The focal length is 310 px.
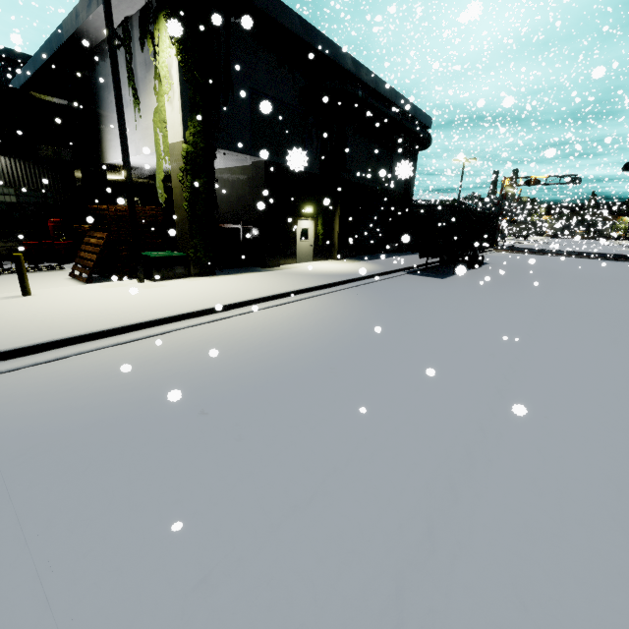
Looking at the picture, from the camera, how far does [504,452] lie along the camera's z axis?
376 centimetres

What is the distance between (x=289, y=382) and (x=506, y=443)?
3123 millimetres

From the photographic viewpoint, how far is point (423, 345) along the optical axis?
7.05 metres

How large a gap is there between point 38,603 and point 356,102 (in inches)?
787

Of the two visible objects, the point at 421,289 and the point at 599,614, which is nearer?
the point at 599,614

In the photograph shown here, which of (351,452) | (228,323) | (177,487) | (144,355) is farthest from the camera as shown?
(228,323)

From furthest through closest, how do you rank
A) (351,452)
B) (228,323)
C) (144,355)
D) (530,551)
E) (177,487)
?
1. (228,323)
2. (144,355)
3. (351,452)
4. (177,487)
5. (530,551)

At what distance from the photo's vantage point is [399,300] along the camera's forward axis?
1124 cm

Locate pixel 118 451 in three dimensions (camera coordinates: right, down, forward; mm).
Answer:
(-2204, 1541, 3535)

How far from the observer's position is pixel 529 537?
8.96 ft

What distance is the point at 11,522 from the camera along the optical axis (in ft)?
8.87

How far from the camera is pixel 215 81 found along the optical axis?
12.0m

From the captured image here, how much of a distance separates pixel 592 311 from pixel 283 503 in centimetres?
1262

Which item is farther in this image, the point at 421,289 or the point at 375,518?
the point at 421,289

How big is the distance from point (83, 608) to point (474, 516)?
124 inches

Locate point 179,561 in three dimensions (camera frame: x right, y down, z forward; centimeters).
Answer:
(-105, 191, 244)

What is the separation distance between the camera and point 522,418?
4.45 m

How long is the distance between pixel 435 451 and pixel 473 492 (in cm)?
61

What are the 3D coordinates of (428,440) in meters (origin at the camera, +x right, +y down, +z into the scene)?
(1.41, 1.57, 3.91)

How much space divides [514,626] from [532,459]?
1.99 m

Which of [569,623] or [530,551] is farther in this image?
[530,551]

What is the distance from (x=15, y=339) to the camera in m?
5.89

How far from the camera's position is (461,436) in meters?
4.01
